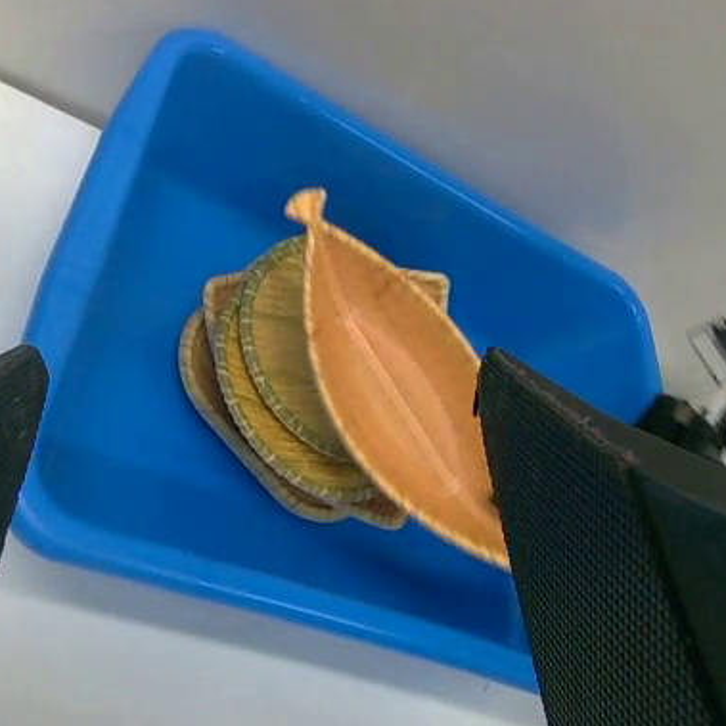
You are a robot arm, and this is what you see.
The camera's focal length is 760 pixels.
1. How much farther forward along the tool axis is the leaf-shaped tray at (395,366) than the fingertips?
About 8.3 in.
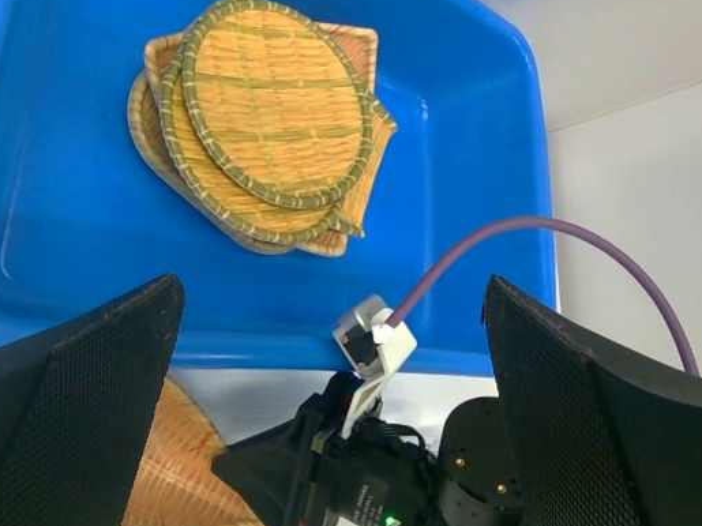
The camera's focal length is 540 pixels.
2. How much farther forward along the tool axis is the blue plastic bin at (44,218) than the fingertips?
About 6.2 in.
